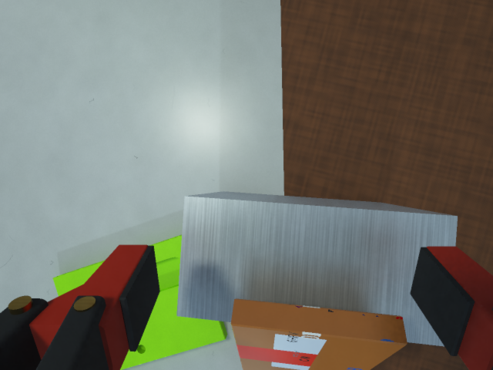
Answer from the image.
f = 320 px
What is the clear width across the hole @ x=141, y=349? approximately 0.7 centimeters
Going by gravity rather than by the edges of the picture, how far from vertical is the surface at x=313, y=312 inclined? approximately 51°
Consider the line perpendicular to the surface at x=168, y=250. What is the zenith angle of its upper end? approximately 0°
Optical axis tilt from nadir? approximately 6°
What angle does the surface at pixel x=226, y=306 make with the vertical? approximately 90°
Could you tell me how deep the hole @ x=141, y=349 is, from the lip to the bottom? approximately 0.6 centimeters
